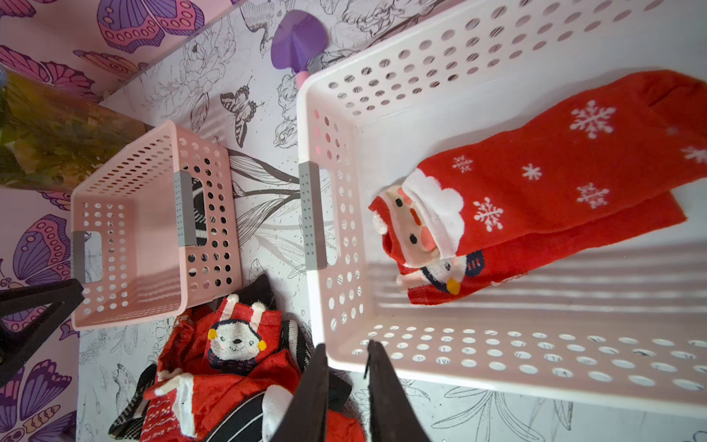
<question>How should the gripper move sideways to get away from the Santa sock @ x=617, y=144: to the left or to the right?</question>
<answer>left</answer>
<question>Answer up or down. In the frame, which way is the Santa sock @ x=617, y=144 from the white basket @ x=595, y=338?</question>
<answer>up</answer>
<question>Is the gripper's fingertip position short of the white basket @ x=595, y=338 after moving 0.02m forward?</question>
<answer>yes</answer>
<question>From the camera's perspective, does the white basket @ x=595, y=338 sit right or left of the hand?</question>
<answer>right</answer>
